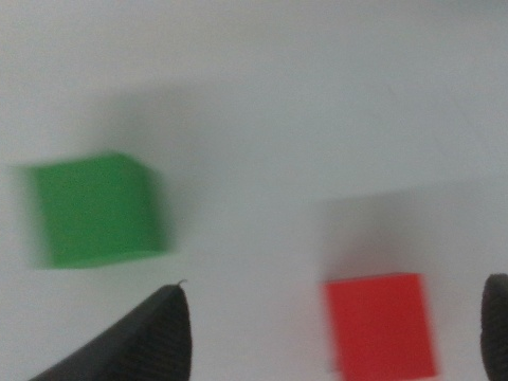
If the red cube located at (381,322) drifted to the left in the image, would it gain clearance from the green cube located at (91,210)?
no
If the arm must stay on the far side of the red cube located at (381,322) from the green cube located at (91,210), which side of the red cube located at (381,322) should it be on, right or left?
right
